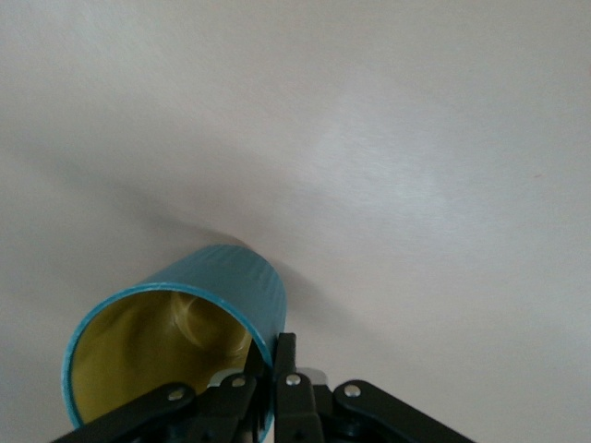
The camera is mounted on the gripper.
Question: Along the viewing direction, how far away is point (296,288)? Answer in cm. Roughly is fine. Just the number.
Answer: 25

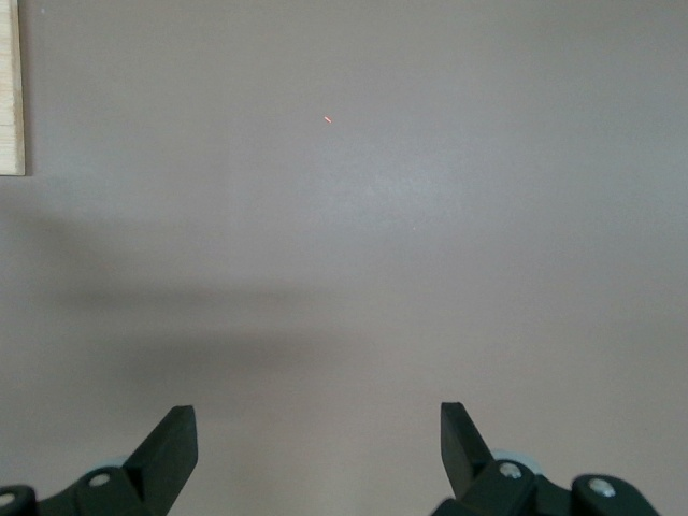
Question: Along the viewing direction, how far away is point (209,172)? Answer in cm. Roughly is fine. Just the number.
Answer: 57

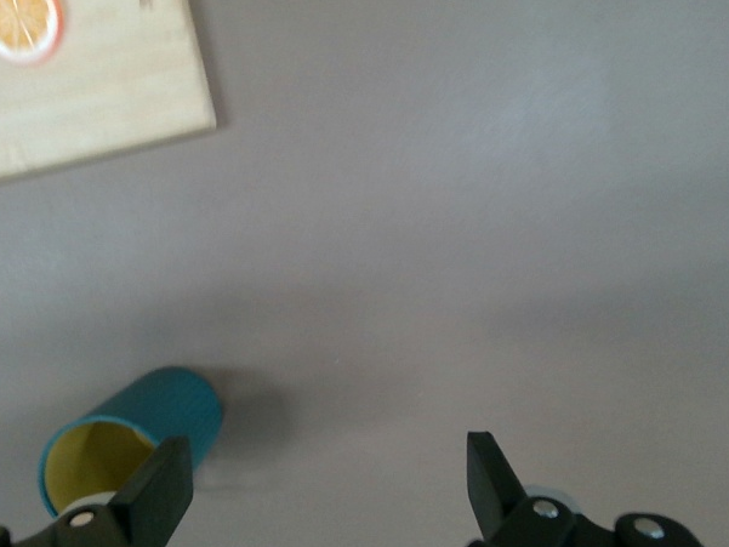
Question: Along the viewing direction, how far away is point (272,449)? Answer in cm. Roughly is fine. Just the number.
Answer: 36

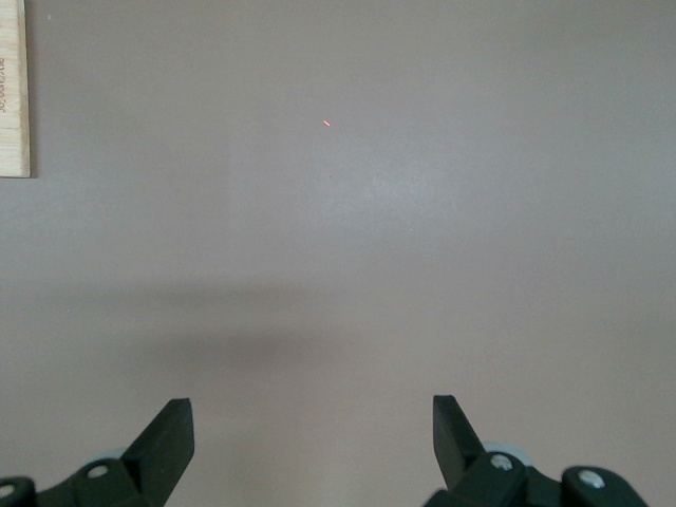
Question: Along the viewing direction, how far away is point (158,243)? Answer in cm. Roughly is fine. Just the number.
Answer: 58

